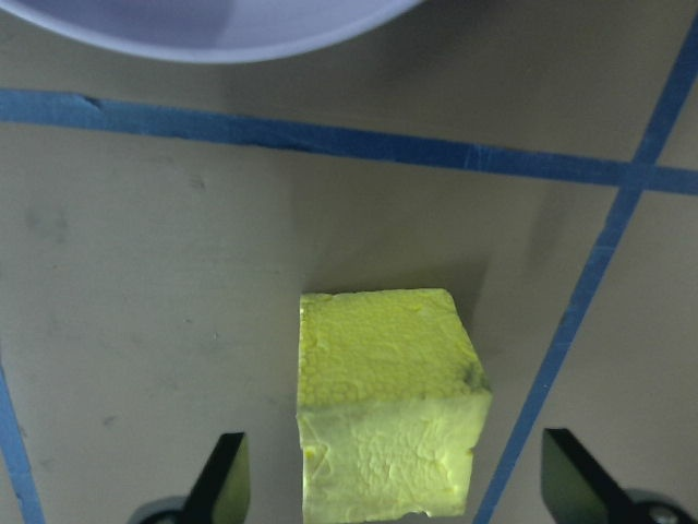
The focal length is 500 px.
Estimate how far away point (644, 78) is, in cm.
16.8
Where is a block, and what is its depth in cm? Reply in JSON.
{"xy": [396, 397], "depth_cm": 15.3}
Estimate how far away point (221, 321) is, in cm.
20.3
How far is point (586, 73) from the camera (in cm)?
16.6
